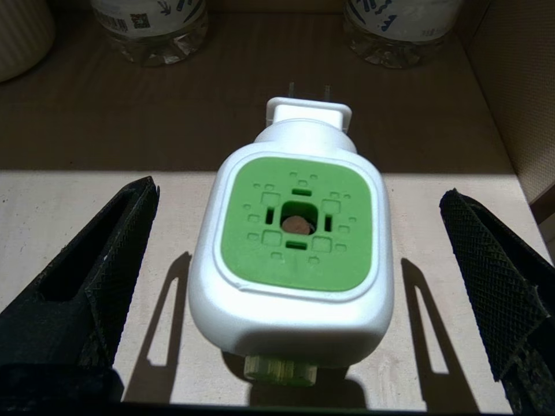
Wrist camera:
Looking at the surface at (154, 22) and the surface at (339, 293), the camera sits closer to the surface at (339, 293).
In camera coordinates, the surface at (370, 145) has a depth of 8.4 in.
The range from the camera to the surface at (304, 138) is 4.3 in.
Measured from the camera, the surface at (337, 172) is 3.9 in away.
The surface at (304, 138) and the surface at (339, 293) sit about 1.9 in from each other.
